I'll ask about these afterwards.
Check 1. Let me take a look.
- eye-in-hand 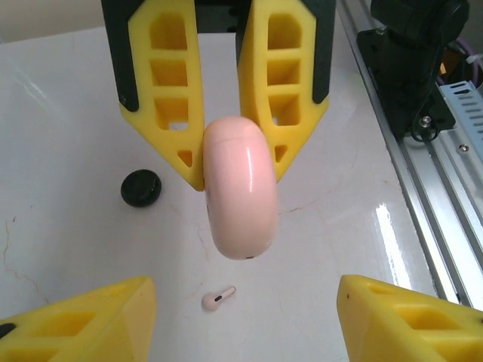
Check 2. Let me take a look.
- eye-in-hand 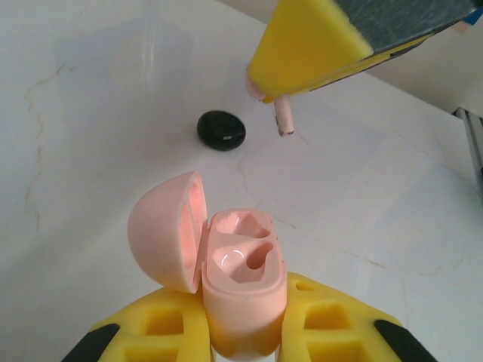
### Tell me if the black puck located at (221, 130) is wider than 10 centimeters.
Nope

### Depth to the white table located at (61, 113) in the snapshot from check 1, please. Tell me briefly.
The depth is 47.1 centimeters.

